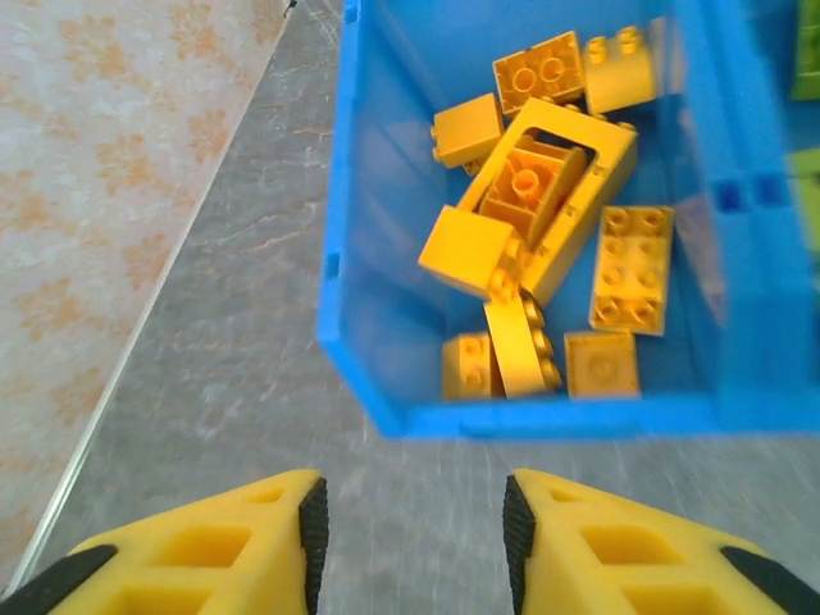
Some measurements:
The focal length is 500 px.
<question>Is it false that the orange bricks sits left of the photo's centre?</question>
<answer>yes</answer>
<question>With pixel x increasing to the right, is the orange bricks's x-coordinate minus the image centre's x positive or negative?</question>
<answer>positive</answer>
